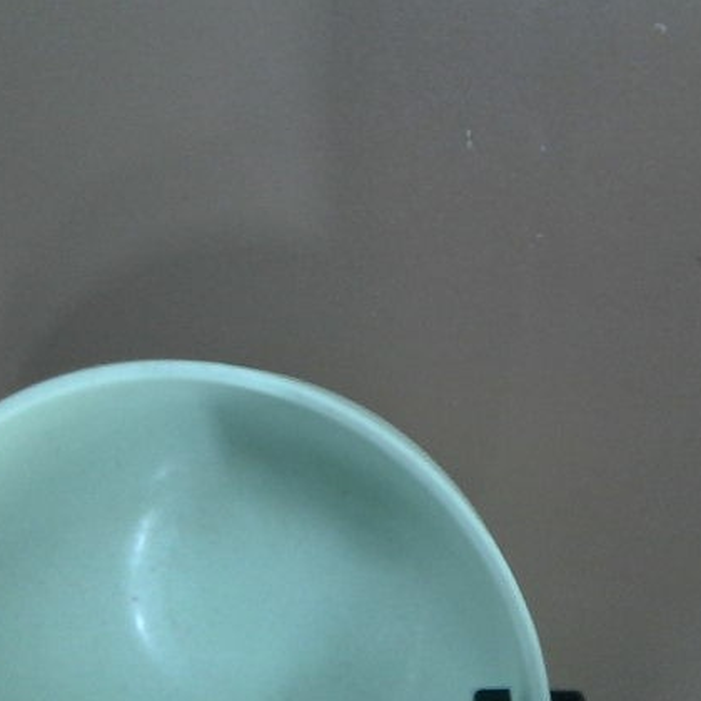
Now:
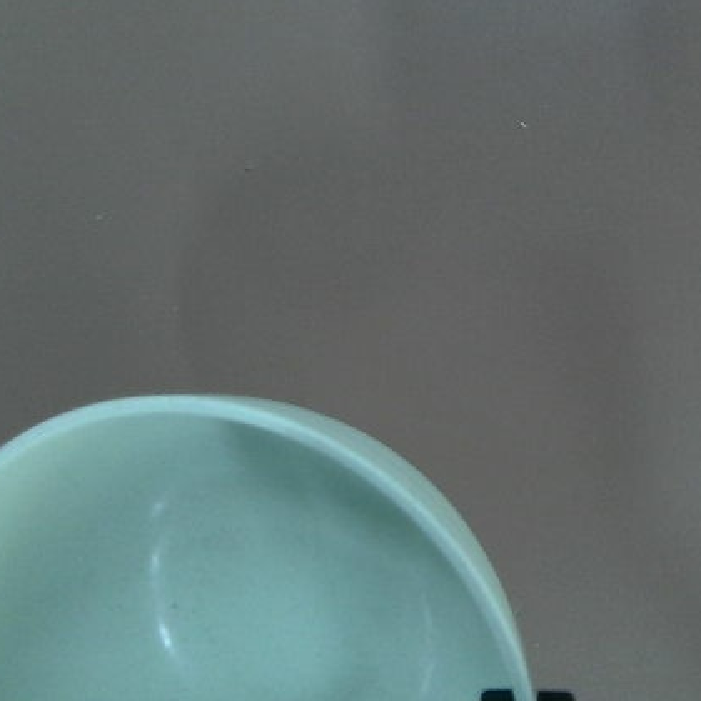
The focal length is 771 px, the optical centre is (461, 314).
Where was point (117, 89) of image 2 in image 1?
out of view
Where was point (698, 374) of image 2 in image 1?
[405, 234]
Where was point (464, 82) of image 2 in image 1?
out of view
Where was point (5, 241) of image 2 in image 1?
out of view
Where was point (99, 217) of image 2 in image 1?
out of view
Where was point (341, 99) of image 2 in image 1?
out of view
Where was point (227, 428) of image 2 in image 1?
moved
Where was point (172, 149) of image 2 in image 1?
out of view
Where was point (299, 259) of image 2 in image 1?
out of view
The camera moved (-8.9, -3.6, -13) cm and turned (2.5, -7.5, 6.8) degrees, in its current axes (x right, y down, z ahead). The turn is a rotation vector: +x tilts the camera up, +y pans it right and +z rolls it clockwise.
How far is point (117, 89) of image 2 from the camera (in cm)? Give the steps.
Match in image 1: out of view, so can't triangulate
Depth by eye ≈ 35.8 cm
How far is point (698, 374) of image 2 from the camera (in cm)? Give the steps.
Match in image 1: (405, 234)
Lens distortion: small
Without the rotation = (405, 234) rotated by (-2.5, 7.5, -6.8) degrees = (499, 269)
Parallax in x = 499 - 698 = -199 px
Pixels from centre = 499 - 461 = 38 px
Depth = (focal length × move right - pixels from centre × move ahead) / parallax = (771 × (-8.9) - 38 × (-13)) / (-199) = (-6861.9 - (-494)) / (-199) = -6367.9 / (-199) = 32.0 cm
